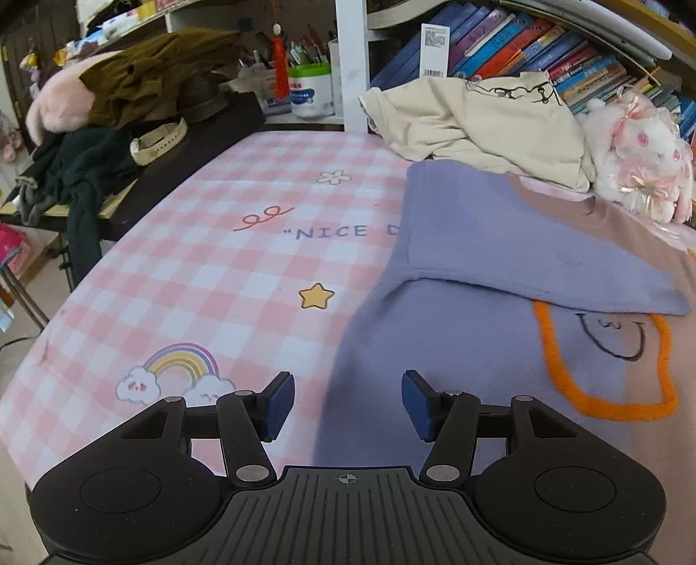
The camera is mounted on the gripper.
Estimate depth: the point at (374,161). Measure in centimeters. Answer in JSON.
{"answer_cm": 39.0}

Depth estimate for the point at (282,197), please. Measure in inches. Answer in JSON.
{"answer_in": 13.2}

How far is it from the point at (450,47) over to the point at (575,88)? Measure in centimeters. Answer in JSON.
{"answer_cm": 21.6}

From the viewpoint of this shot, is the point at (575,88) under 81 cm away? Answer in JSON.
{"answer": true}

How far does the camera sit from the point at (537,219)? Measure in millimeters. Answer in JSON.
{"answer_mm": 274}

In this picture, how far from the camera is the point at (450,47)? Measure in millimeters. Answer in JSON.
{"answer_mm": 380}

